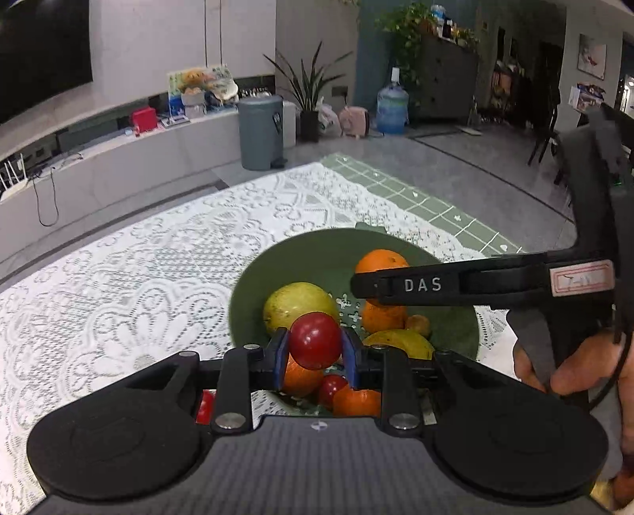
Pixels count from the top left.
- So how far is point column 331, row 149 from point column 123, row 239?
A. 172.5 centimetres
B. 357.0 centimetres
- A.
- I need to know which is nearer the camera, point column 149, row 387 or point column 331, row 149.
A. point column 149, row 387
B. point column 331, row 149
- A.
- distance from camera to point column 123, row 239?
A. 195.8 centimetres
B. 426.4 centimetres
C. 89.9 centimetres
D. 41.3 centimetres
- D.
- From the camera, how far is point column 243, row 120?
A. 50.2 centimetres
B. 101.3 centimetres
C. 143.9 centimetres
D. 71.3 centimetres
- C.
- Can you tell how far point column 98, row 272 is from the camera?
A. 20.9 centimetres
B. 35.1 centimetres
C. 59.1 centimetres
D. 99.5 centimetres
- B.
